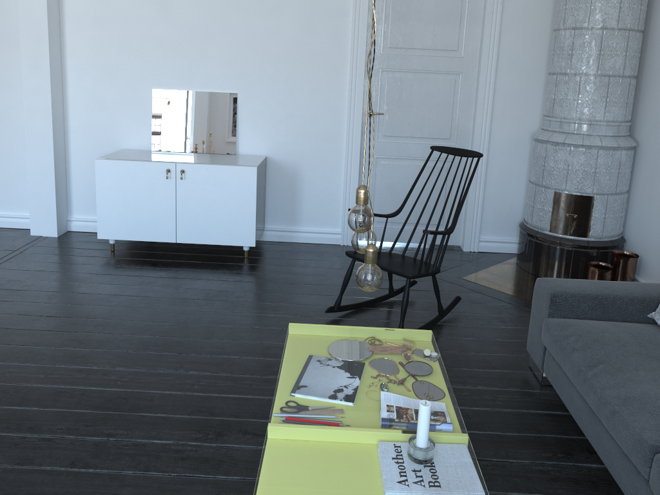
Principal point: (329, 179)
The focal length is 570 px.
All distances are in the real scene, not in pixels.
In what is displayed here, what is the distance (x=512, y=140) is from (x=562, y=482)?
301 centimetres

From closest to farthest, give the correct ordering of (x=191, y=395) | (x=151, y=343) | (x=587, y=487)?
(x=587, y=487) → (x=191, y=395) → (x=151, y=343)

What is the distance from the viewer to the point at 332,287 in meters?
3.87

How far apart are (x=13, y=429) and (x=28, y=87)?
3.02m

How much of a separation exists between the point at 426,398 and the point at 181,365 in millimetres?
8627

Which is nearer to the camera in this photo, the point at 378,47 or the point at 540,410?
the point at 540,410

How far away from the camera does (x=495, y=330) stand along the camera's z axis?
3.33 m

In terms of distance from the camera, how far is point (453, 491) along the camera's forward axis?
9.99 metres

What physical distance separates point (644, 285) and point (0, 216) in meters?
4.82

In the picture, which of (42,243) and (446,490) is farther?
(446,490)

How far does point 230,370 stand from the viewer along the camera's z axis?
2751 mm

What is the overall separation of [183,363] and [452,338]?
1472 mm

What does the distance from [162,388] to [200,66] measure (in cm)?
277

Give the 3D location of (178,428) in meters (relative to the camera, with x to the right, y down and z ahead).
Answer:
(-0.61, 1.00, 2.29)

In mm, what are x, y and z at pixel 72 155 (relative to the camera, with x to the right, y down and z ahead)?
(-2159, -203, 4759)

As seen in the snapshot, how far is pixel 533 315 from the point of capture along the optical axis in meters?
2.86

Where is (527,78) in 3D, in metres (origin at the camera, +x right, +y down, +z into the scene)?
(1.59, -0.81, 4.57)

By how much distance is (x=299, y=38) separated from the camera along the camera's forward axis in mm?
4547

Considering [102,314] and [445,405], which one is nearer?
[102,314]

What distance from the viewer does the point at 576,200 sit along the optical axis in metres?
4.07

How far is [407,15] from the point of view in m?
4.55

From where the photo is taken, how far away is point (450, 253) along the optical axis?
475cm

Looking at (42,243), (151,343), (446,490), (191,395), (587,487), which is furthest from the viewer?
(446,490)
